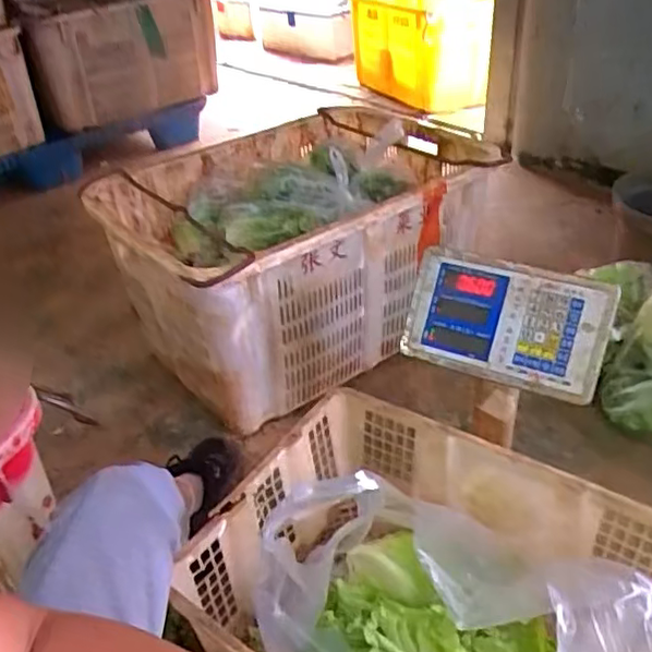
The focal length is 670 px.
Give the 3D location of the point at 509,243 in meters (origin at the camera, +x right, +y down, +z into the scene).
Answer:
(0.435, -0.195, 1.574)

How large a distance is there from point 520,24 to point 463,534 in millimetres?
1516

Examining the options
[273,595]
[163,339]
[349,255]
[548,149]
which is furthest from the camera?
[548,149]

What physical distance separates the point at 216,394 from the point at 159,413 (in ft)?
0.51

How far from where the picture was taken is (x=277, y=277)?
1014 millimetres

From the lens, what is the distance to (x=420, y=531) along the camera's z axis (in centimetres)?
69.3

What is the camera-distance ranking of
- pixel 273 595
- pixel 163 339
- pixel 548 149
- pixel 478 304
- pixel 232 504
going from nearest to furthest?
pixel 273 595, pixel 232 504, pixel 478 304, pixel 163 339, pixel 548 149

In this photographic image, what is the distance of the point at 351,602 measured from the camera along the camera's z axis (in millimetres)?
700

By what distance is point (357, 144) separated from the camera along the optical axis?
1430 millimetres

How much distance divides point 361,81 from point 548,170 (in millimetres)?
1110

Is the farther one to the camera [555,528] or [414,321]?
[414,321]

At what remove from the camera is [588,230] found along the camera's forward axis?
4.779 ft

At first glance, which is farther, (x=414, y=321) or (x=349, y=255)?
(x=349, y=255)

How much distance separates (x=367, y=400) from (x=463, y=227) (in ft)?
1.61

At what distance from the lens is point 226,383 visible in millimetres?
1083

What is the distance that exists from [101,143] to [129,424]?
1277 millimetres

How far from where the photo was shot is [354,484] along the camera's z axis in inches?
19.38

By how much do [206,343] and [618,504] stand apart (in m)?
0.62

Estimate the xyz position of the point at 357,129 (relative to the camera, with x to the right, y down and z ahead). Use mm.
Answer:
(66, -421, 1424)

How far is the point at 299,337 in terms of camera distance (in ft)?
3.64

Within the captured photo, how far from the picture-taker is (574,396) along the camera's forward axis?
78.8 centimetres

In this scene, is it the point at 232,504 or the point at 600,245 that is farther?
the point at 600,245

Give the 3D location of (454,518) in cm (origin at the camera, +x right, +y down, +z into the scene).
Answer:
(13.0, 19.6, 67.7)
